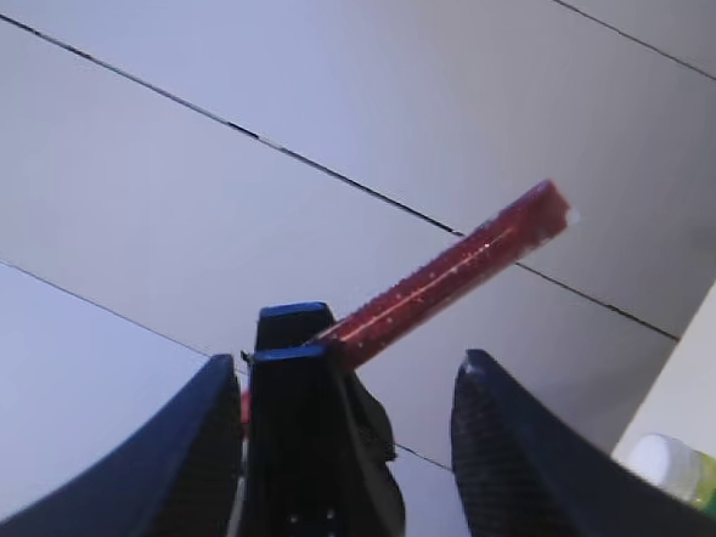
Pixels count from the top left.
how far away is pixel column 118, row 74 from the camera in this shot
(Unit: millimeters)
Roughly 754 millimeters.
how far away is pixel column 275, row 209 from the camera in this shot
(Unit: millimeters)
Roughly 788 millimeters.
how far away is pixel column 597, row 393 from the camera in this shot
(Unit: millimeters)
Roughly 816 millimeters.
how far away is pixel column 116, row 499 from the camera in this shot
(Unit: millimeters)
Roughly 71 millimeters.
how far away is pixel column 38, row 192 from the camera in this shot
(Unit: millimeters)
Roughly 784 millimeters.
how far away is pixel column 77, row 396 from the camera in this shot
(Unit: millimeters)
Roughly 796 millimeters.
